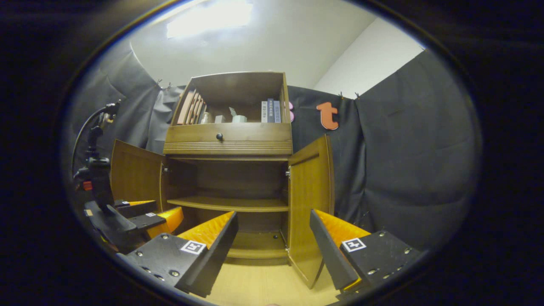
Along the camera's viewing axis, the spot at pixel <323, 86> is 206.3 cm out.
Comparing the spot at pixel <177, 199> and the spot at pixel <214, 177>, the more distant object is the spot at pixel <214, 177>.
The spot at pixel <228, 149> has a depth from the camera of 49.9 cm.
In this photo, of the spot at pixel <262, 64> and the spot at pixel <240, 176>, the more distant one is the spot at pixel <262, 64>.
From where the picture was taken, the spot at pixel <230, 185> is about 81.1 cm away.
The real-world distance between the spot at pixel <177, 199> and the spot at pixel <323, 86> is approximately 267.4 cm.
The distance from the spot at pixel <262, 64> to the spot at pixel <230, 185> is 227.5 cm.
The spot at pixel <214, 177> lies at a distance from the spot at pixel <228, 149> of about 41.1 cm.
